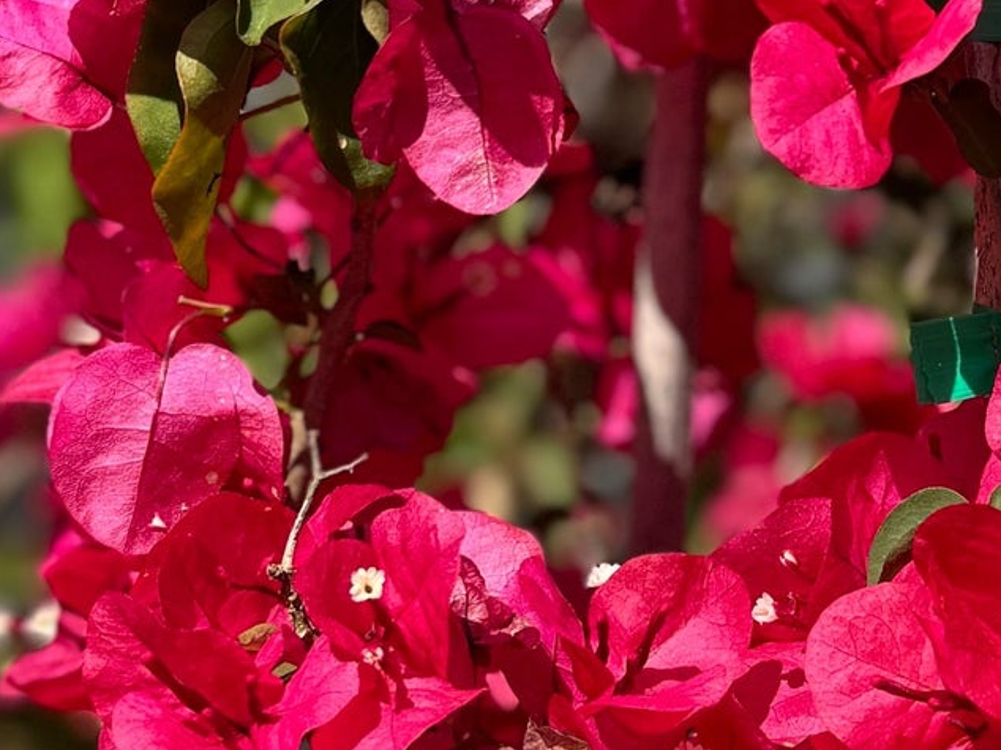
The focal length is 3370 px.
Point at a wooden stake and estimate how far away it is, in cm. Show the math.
Position in the image: (668, 310)
Edge pixels: (654, 547), (682, 68)
Size in the image = sqrt((682 - 654)^2 + (547 - 68)^2) = 480 px
True size ≈ 11.8 cm
Depth = focal length * true size / size in the image = 3370 * 11.8 / 480 = 82.8 cm
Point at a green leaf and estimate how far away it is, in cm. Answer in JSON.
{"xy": [202, 130], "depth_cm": 65.3}
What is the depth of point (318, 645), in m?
0.672
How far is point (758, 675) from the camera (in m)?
0.684
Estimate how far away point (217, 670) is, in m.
0.666
